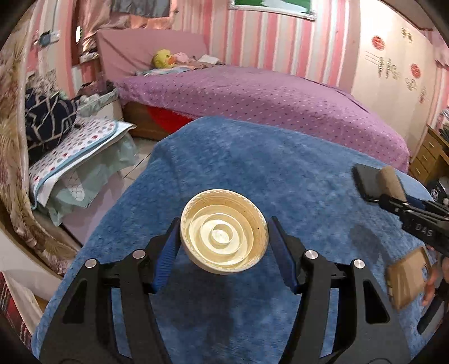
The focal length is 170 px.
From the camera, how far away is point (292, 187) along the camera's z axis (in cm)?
23.1

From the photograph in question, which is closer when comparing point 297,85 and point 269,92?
point 269,92

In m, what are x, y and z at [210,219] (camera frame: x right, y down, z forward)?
(-0.009, 0.027, 0.113)

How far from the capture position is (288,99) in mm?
780

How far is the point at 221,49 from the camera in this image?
2.250m

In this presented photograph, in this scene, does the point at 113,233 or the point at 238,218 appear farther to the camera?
the point at 113,233

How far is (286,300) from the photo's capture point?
0.123 meters

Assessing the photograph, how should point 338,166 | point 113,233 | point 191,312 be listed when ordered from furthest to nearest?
point 338,166 > point 113,233 > point 191,312

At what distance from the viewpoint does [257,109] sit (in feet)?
2.693

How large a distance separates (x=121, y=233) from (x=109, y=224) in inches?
0.97

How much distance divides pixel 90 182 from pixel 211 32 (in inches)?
114.85

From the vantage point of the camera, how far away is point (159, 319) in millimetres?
103

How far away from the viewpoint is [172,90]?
0.903 metres

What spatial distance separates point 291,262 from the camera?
0.226 feet

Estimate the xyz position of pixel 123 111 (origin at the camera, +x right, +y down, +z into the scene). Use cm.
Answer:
(-76.7, -50.9, 109.8)

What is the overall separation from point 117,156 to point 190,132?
1.146 ft

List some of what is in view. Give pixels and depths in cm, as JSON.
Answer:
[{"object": "cream round lid", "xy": [223, 246], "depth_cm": 10.2}, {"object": "blue blanket", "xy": [281, 168], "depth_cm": 25.7}]

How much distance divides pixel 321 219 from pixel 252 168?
12.1cm
